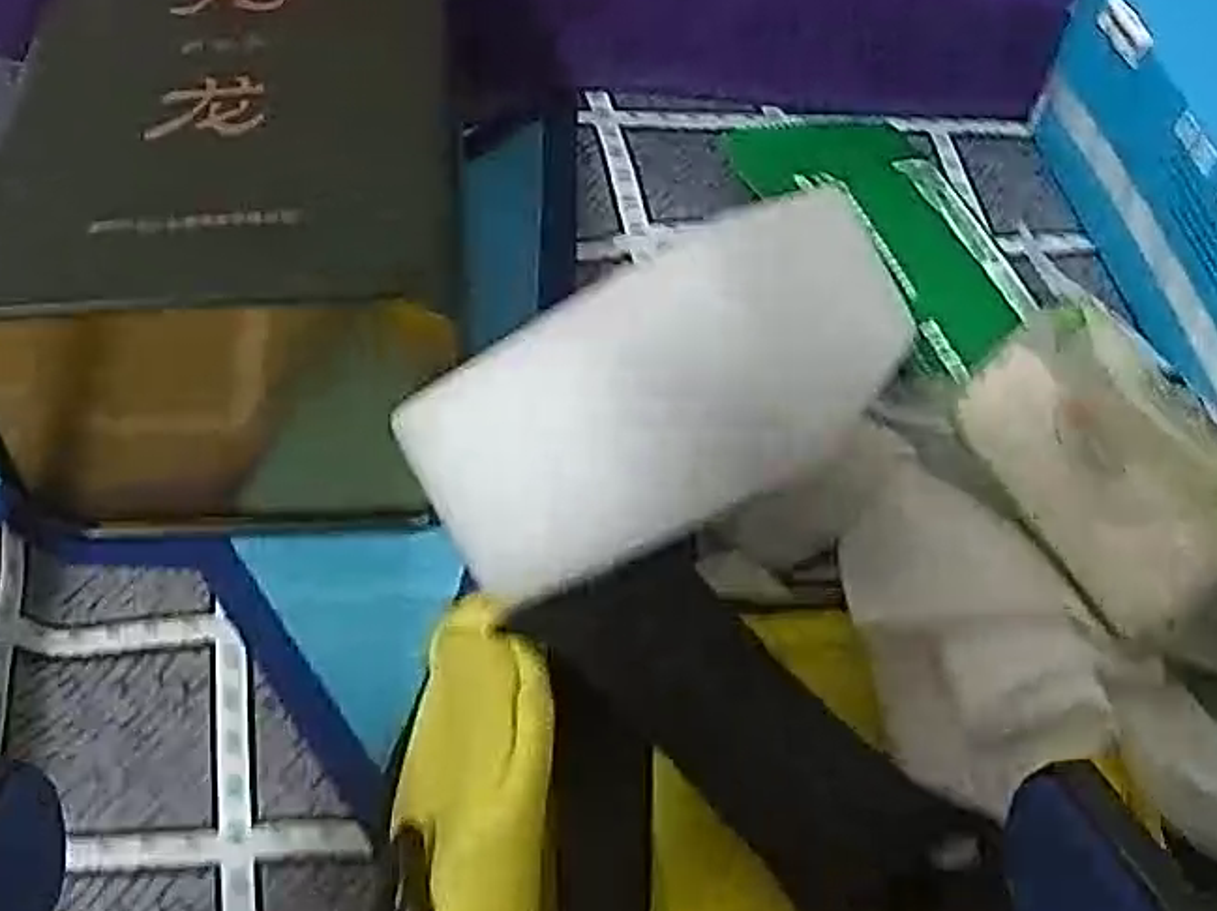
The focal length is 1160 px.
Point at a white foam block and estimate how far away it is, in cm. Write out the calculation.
Position in the image: (704, 379)
Edge pixels: (603, 283), (727, 510)
Apparent span = √((727 − 603)² + (510 − 283)²) = 259 px
Physical span ≈ 3.2 cm
Depth = focal length × physical span ÷ apparent span = 1160 × 3.2 ÷ 259 = 14.3 cm
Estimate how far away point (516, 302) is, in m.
0.231
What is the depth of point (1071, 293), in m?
0.244
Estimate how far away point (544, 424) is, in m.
0.139
